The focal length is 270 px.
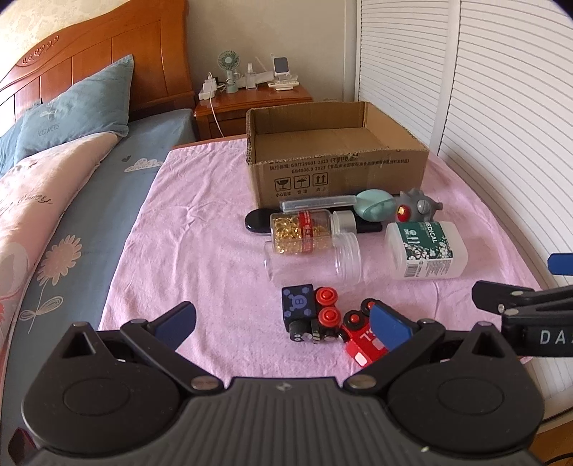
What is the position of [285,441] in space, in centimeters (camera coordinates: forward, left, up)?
(3.9, 0.0, -3.7)

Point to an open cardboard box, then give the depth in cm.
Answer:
[337,172], 33.3 cm

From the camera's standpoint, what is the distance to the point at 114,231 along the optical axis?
49.4cm

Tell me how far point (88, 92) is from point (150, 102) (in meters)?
0.317

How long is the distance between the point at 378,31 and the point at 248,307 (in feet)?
4.071

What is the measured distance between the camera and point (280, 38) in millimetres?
1070

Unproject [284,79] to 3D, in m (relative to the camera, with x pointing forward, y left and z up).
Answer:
(1.061, -0.003, 0.736)

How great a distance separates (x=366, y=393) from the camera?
5.4cm

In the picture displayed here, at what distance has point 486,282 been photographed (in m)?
0.129

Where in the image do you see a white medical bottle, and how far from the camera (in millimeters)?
(426, 251), 247 millimeters

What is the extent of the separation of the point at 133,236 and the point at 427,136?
91.8cm

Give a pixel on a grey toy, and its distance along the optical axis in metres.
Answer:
(417,208), 0.289 metres

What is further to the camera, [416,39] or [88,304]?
[416,39]

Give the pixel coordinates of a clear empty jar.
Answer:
(315, 260)

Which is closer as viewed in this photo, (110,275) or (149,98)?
(110,275)

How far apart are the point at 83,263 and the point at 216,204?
324mm

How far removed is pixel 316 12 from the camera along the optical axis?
38.53 inches

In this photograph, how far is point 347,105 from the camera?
1.650 feet

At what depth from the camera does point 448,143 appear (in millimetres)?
637

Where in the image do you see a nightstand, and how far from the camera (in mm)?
(254, 97), 987 mm

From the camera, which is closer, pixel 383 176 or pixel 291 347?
pixel 291 347

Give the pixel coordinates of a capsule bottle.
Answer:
[304, 229]

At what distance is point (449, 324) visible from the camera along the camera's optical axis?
0.744 ft
